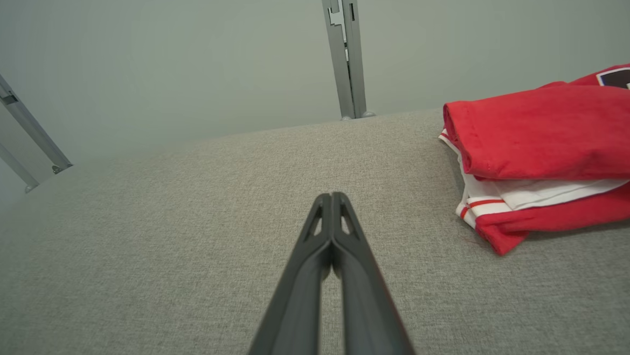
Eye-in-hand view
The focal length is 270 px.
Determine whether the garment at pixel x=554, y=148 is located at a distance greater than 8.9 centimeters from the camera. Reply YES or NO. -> YES
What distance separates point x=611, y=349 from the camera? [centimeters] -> Looks like 12.6 centimeters.
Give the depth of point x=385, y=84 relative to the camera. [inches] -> The depth is 20.5 inches.
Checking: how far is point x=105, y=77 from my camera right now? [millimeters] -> I'd say 594 millimeters.
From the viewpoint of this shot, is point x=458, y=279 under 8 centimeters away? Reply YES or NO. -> NO
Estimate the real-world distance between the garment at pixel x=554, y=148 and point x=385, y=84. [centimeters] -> 38.3 centimeters or so.
